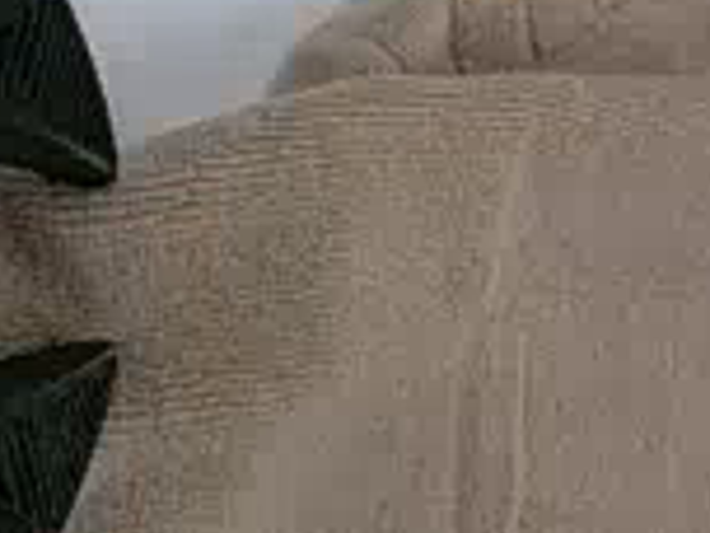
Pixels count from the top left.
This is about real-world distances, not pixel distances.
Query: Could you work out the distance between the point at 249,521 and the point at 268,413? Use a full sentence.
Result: The distance separating the point at 249,521 and the point at 268,413 is roughly 1.0 in.
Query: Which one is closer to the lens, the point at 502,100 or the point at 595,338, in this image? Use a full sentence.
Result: Of the point at 502,100 and the point at 595,338, the shallower in depth is the point at 502,100.
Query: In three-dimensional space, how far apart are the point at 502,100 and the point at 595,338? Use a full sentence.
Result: The 3D distance between the point at 502,100 and the point at 595,338 comes to 3.4 in.
